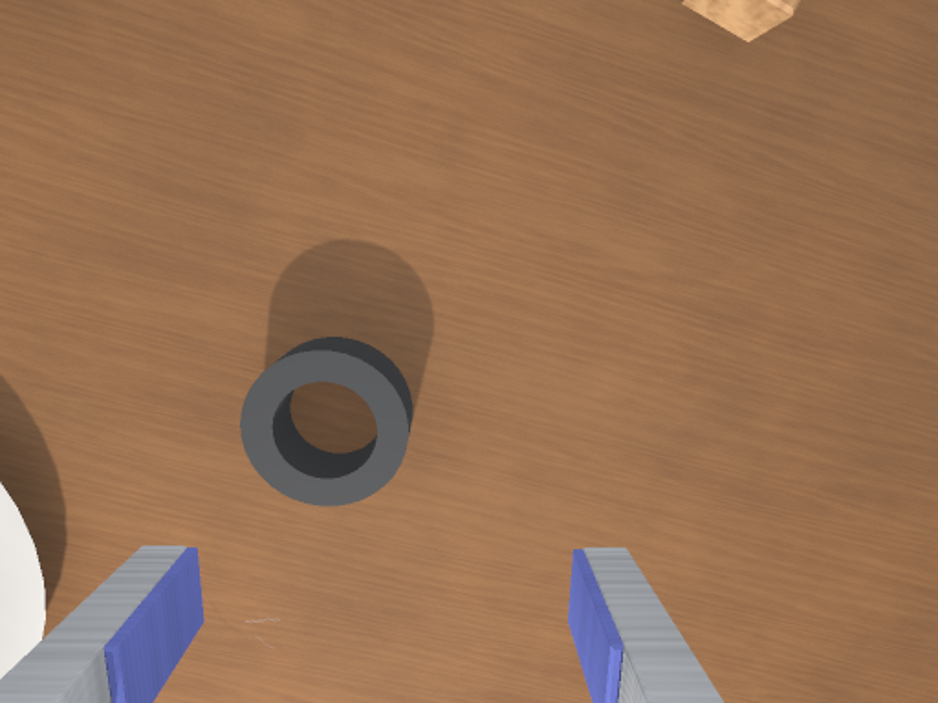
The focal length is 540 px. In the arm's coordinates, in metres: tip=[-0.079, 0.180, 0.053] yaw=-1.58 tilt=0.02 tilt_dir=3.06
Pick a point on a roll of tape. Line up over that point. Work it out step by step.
Roll of tape: at (306, 460)
Spot straight below the gripper: (418, 412)
Gap right in the picture: about -0.035 m
Gap up in the picture: about -0.013 m
Picture right, in the arm's axes = (cos(yaw), sin(yaw)) = (cos(-1.58), sin(-1.58)) = (-0.009, -1.000)
Picture up, in the arm's axes = (-sin(yaw), cos(yaw)) = (1.000, -0.009)
Move = gap right * picture right + gap up * picture up = -0.035 * (-0.009, -1.000) + (-0.013) * (1.000, -0.009) = (-0.013, 0.035) m
New position = tip + move = (-0.079, 0.180) + (-0.013, 0.035) = (-0.092, 0.215) m
Distance to move = sqrt((-0.013)^2 + 0.035^2) = 0.037 m
Lined up before moving (within 0.02 m)? 0.037 >= 0.02, so no
